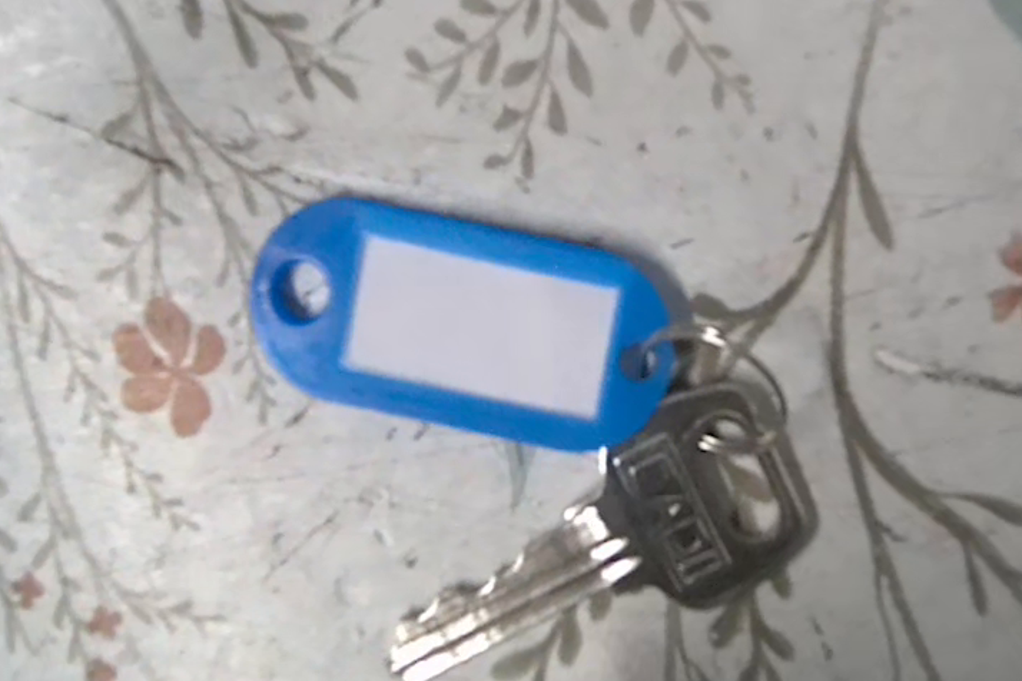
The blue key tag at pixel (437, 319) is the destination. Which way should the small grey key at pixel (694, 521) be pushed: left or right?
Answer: left
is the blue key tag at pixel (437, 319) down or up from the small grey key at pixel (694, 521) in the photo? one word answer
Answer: up
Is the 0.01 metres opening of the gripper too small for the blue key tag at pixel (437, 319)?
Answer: yes
